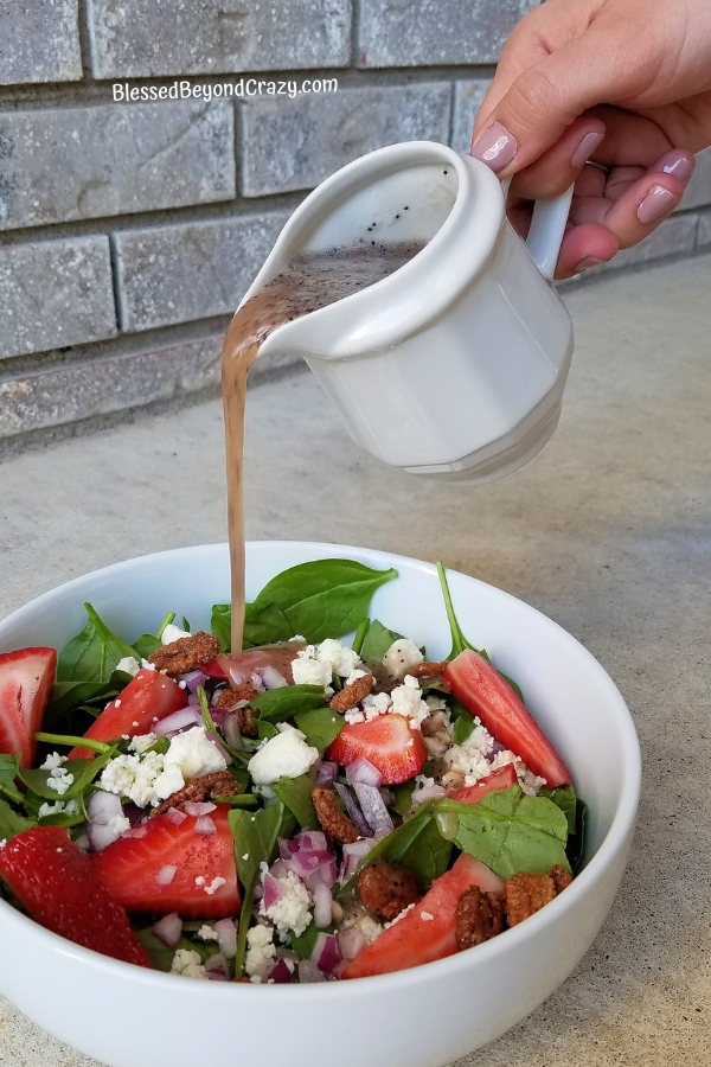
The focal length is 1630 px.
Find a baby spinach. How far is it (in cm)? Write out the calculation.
Pixel: (251, 855)
Edge pixels: (237, 976), (263, 807)
Apparent size = sqrt((263 - 237)^2 + (976 - 807)^2) = 171 px
Actual size ≈ 4.1 cm
Distance = focal length * actual size / apparent size = 1630 * 4.1 / 171 = 39.1 cm
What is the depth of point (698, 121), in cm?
57.6
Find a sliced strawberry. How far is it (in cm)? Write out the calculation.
Pixel: (427, 928)
Edge pixels: (343, 977), (487, 867)
Apparent size = sqrt((487 - 343)^2 + (977 - 867)^2) = 181 px
Actual size ≈ 4.1 cm
Distance = focal length * actual size / apparent size = 1630 * 4.1 / 181 = 36.9 cm
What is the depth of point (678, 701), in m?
0.51
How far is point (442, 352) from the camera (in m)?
0.41
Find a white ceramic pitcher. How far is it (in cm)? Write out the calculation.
Pixel: (435, 314)
Edge pixels: (376, 153), (494, 478)
Apparent size = sqrt((494 - 376)^2 + (478 - 153)^2) = 346 px
Actual size ≈ 8.9 cm
Distance = focal length * actual size / apparent size = 1630 * 8.9 / 346 = 41.9 cm
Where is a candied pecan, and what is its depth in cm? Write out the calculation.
Pixel: (200, 791)
Edge pixels: (151, 812), (234, 779)
Apparent size = sqrt((234 - 151)^2 + (812 - 779)^2) = 89 px
Actual size ≈ 2.2 cm
Distance = focal length * actual size / apparent size = 1630 * 2.2 / 89 = 40.3 cm
